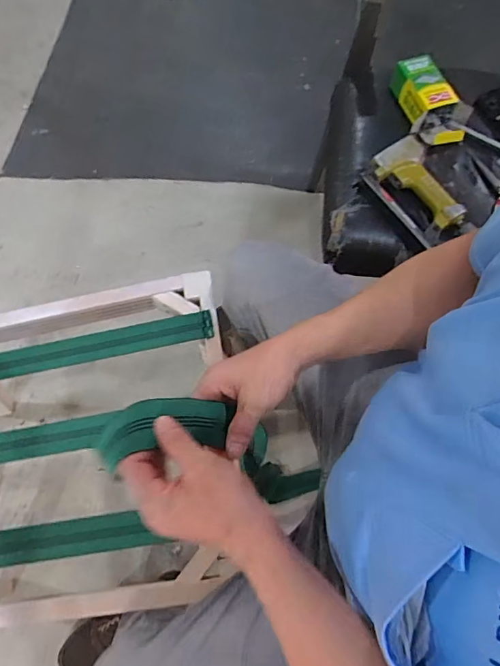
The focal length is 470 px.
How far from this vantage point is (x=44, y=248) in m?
1.247

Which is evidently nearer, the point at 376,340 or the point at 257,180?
the point at 376,340

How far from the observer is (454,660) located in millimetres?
237

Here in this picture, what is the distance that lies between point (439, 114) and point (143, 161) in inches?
36.82

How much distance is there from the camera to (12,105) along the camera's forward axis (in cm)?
144.3

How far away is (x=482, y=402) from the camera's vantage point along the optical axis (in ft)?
0.917

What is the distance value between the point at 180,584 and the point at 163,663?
11.8cm

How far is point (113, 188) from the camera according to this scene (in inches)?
50.82

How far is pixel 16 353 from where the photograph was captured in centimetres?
70.2

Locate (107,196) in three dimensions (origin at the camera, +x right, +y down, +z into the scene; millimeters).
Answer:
(-390, -375, 1284)

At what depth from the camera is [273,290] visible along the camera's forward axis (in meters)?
0.638

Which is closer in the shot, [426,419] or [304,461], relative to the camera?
[426,419]

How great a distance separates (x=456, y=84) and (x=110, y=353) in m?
0.769

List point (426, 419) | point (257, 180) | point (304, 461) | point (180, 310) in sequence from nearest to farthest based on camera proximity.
1. point (426, 419)
2. point (180, 310)
3. point (304, 461)
4. point (257, 180)

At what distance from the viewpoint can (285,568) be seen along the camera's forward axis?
1.188 ft

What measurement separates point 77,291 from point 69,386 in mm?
252

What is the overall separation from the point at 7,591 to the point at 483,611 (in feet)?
3.198

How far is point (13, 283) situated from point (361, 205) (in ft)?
3.012

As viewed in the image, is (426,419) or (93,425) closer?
(426,419)

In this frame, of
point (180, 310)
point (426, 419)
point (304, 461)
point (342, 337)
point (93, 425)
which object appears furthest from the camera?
point (304, 461)

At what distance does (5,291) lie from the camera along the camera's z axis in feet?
3.981

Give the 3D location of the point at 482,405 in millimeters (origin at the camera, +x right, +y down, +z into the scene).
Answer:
(138, 43, 278)

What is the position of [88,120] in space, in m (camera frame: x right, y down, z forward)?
(-0.505, -0.668, 1.468)
